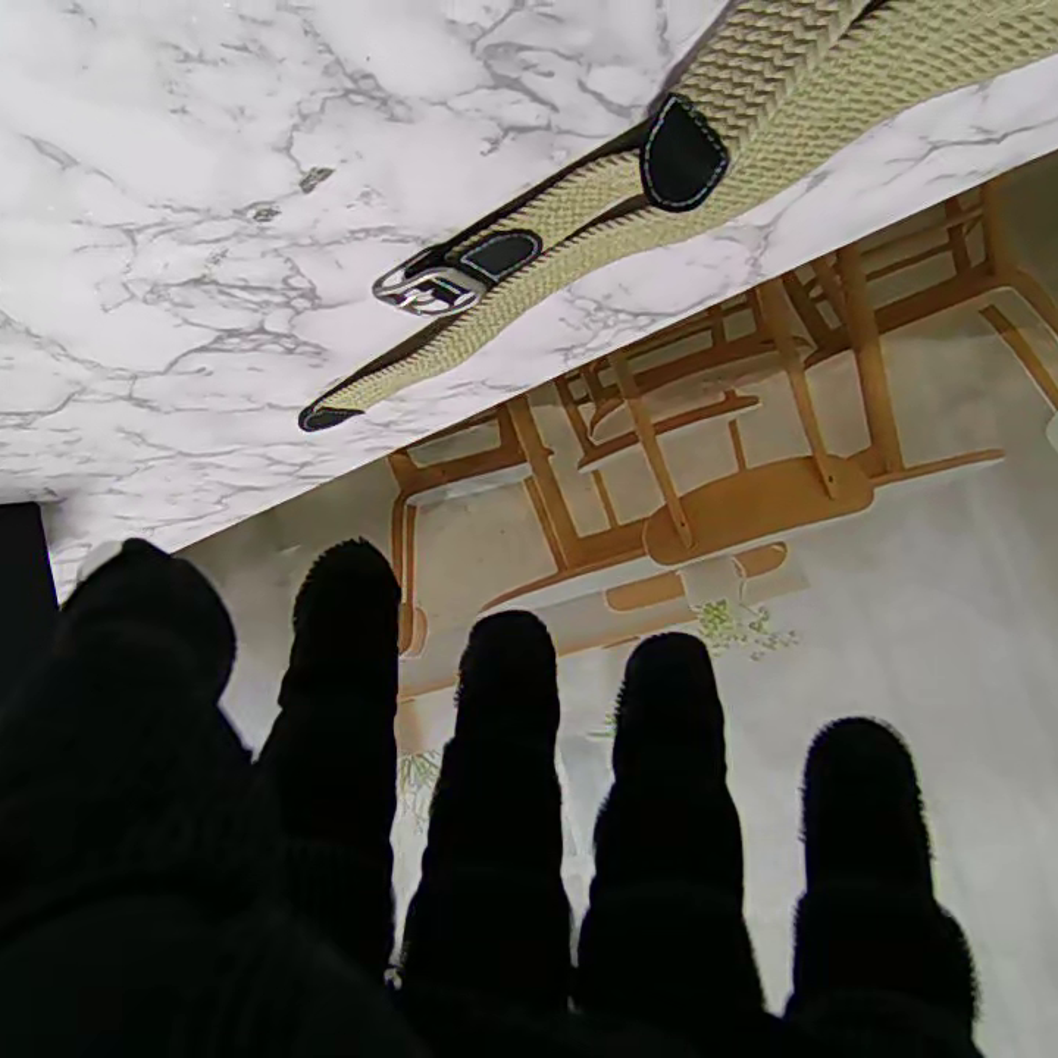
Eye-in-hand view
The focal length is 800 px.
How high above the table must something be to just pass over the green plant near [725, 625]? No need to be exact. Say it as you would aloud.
Twenty-one centimetres.
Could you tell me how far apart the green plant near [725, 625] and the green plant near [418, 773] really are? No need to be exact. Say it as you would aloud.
Thirty centimetres.
